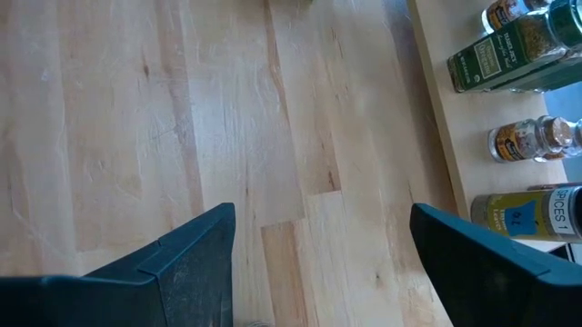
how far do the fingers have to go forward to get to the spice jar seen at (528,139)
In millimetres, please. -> 187 mm
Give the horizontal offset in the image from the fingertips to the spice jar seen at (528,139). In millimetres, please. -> 222 mm to the right
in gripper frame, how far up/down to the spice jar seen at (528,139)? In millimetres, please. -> 24 mm down
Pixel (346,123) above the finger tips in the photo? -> yes
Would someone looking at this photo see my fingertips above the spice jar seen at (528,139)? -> no
